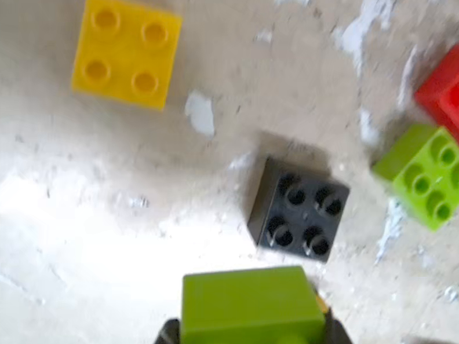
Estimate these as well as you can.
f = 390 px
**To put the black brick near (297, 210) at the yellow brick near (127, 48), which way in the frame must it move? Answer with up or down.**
up

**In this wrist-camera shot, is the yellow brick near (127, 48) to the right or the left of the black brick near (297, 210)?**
left

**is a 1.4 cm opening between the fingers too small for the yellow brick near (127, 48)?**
yes

